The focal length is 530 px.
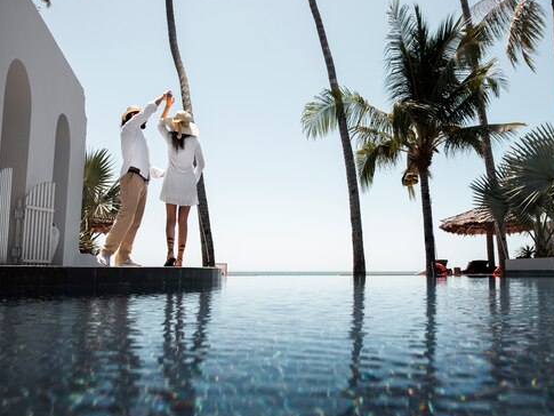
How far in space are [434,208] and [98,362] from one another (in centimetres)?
1358

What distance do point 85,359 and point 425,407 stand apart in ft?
3.51

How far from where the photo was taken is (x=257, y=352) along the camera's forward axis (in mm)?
1846

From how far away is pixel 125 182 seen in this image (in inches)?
254

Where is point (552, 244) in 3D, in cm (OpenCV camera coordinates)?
(744, 97, 1402)

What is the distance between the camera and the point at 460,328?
248 cm

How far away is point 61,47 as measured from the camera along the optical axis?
342 inches

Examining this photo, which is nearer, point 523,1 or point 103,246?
point 103,246

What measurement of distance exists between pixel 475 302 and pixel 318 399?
342 cm

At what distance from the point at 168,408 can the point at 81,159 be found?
9105 mm

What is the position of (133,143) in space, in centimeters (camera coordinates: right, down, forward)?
(-172, -78, 645)

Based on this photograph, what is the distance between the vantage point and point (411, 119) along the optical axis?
14084mm

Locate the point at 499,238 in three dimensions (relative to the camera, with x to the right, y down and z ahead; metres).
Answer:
(6.08, 0.83, 14.21)

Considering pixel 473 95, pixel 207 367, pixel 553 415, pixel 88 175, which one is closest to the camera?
pixel 553 415

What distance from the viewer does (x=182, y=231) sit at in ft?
24.3

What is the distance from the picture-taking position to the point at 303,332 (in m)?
2.46

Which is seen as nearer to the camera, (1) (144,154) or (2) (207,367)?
(2) (207,367)

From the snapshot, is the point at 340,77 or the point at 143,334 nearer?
the point at 143,334

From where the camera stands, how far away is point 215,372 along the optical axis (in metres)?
1.48

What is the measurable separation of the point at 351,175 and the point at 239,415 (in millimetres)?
13401

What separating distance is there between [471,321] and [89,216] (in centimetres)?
1722

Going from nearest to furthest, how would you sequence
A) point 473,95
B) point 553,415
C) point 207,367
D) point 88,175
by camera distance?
point 553,415, point 207,367, point 473,95, point 88,175

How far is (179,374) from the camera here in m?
1.43
